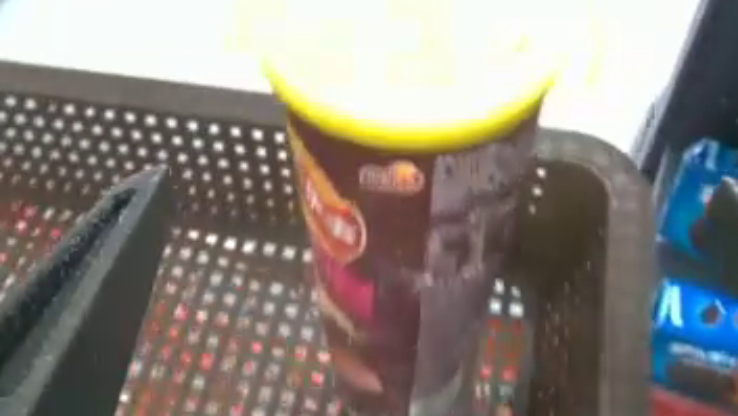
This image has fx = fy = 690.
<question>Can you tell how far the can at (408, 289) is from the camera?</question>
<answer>18.7 centimetres or so.</answer>
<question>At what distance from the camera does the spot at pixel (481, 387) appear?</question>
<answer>I'd say 31.7 centimetres.</answer>
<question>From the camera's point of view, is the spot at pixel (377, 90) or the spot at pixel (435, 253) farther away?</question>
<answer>The spot at pixel (435, 253) is farther.</answer>
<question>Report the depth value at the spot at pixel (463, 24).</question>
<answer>14.8 centimetres from the camera.</answer>
